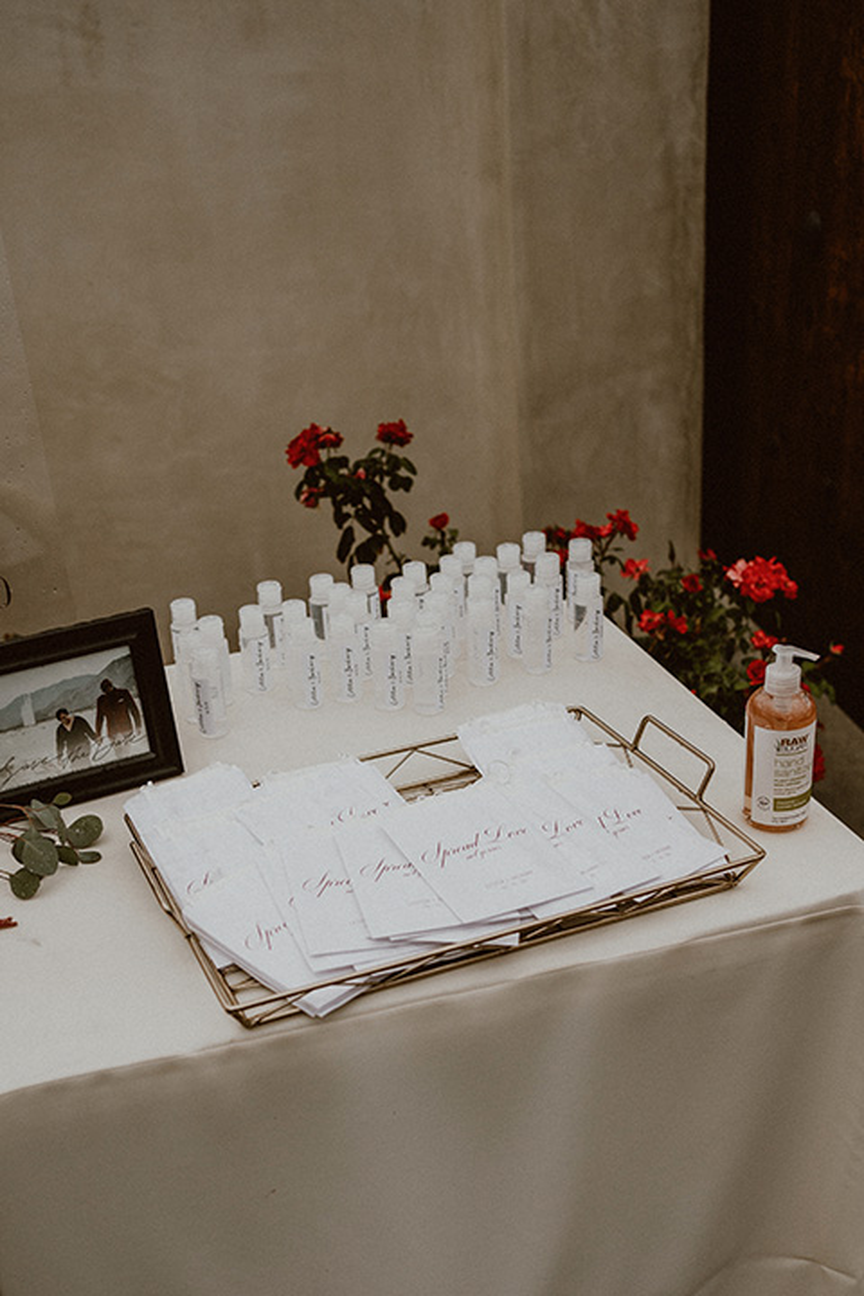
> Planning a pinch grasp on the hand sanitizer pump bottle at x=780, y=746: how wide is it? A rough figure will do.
roughly 5 cm
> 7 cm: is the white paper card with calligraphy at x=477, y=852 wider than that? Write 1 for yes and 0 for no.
1
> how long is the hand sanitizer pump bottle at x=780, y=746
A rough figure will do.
roughly 15 cm
